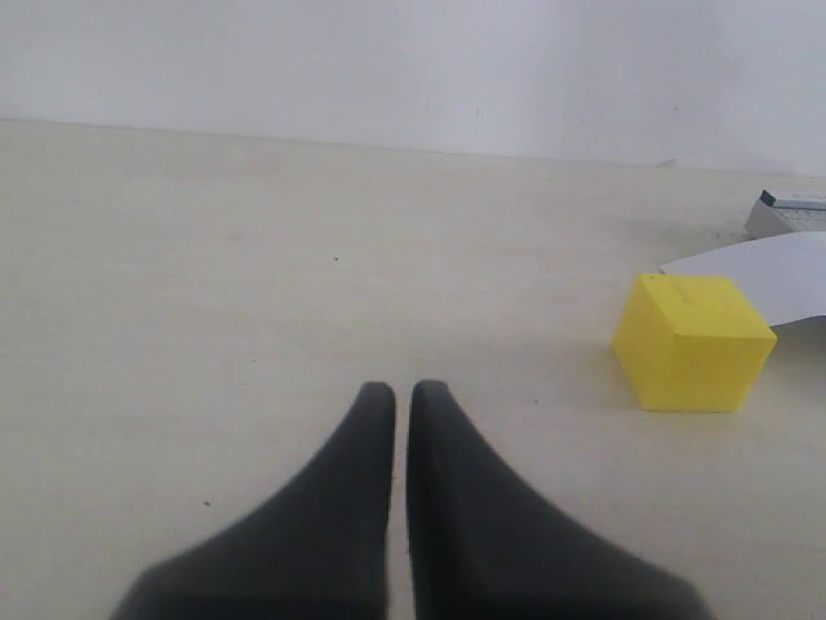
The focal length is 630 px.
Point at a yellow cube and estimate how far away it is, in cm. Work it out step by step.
Position in the image: (692, 345)
Edges: (690, 410), (696, 277)
Apparent size = √((696 - 690)² + (410 - 277)²) = 133 px
True size ≈ 8.2 cm
Distance = focal length · true size / apparent size = 630 · 8.2 / 133 = 38.8 cm
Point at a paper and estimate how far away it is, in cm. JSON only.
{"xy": [778, 271], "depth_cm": 48.5}
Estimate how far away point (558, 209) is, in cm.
60.7
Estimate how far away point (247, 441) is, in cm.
33.6
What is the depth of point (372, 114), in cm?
67.5
